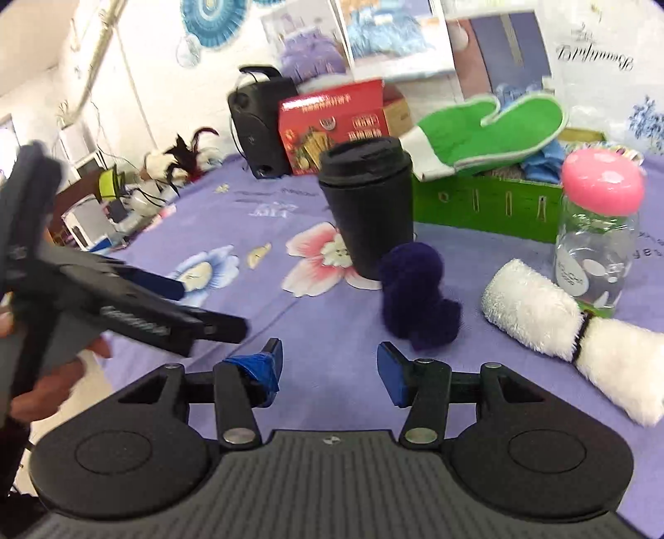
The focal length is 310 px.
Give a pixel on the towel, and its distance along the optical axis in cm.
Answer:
(567,336), 15.3 cm

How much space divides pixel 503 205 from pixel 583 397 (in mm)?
202

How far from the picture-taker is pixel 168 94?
2.806 feet

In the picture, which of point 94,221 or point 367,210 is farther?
point 94,221

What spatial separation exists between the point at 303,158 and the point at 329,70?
21.0cm

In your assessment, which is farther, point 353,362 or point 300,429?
point 353,362

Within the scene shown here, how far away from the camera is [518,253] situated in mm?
265

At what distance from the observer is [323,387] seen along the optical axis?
0.21 m

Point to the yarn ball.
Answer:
(420, 293)

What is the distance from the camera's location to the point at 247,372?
9.0 cm

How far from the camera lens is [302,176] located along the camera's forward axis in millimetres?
588

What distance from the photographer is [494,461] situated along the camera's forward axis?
4.4 centimetres

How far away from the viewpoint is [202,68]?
2.341ft

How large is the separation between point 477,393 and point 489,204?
25.7cm

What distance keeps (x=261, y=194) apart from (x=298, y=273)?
1.008ft

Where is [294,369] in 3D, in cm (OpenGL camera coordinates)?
(-2.9, -7.6, -22.8)

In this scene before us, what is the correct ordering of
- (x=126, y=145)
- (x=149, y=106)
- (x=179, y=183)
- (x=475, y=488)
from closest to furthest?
(x=475, y=488) < (x=179, y=183) < (x=149, y=106) < (x=126, y=145)

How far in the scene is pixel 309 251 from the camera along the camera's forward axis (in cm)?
36.0

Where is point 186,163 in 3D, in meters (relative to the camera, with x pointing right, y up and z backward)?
(-0.418, 0.308, -0.780)
